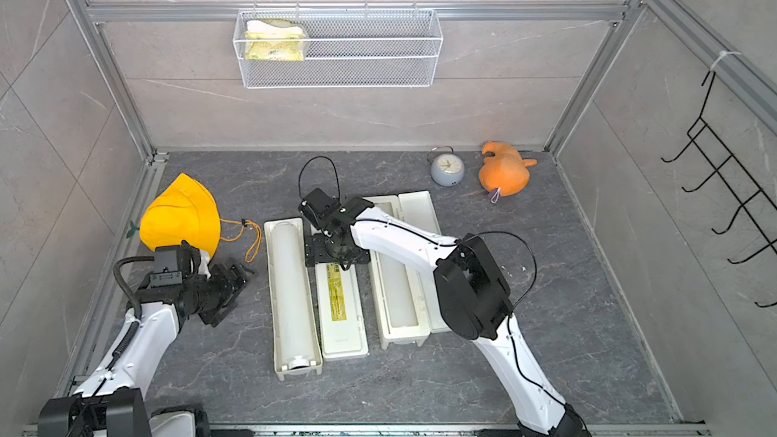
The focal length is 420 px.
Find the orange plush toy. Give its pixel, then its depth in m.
(505, 171), 1.077 m
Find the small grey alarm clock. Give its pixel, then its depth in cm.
(447, 168), 113.2 cm
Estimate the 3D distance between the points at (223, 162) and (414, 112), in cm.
55.3
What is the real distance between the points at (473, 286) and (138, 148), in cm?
100.6
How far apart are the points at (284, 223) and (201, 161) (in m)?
0.375
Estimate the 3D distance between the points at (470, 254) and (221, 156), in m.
0.826
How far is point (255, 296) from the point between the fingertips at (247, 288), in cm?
7.9
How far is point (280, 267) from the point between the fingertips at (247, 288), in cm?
8.7
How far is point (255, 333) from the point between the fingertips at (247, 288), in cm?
10.4
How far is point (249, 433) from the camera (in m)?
0.774
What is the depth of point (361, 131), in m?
1.213
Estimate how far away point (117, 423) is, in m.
0.415
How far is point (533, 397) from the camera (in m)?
0.629
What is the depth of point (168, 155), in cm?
124.4
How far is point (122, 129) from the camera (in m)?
1.147
